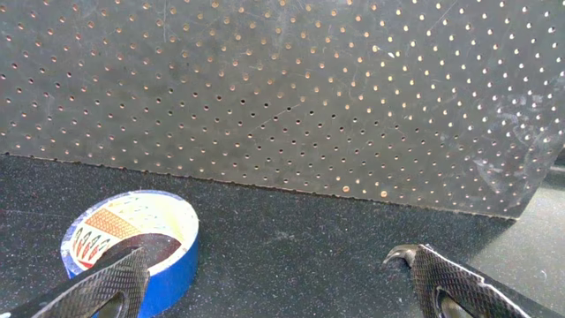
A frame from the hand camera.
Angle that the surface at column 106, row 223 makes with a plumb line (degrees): 1
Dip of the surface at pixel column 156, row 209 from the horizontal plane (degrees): 88
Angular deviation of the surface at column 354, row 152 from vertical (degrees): 5
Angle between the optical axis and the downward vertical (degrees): 60
